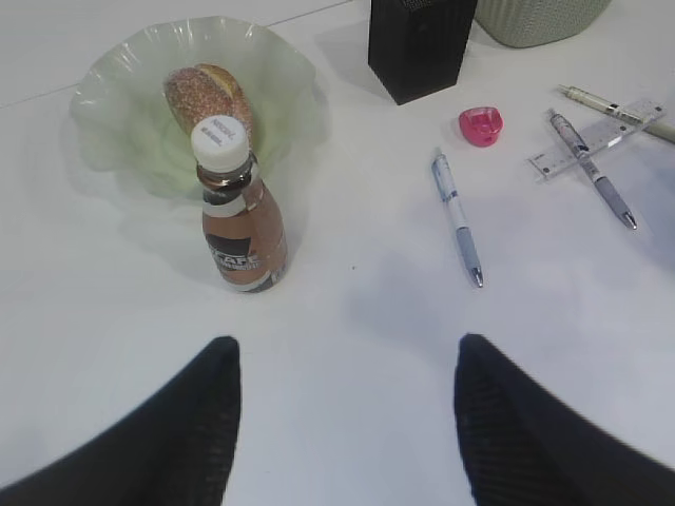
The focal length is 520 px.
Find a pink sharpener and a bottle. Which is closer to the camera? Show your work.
Pink sharpener: at (481, 123), depth ≈ 50.4 cm
Bottle: at (243, 221), depth ≈ 34.4 cm
Comparison: 34.4 < 50.4
Closer to the camera: bottle
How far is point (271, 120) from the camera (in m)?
0.518
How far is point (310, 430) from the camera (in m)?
0.373
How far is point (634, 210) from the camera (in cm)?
47.3
